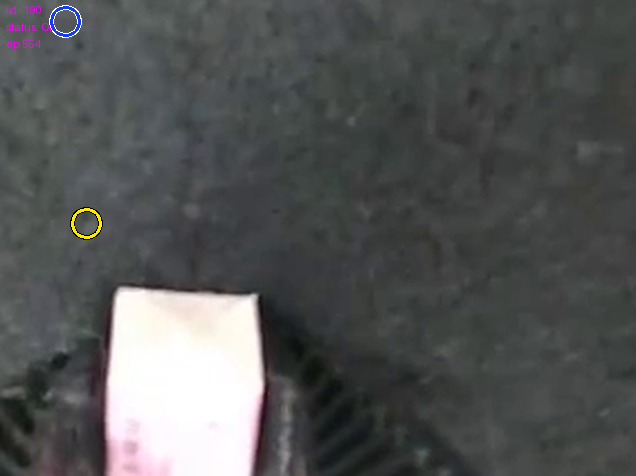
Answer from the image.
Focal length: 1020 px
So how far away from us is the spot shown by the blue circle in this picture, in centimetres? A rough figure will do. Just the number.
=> 10
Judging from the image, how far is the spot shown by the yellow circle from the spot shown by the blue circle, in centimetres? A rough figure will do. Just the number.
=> 2
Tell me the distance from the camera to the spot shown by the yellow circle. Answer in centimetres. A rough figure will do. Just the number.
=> 11
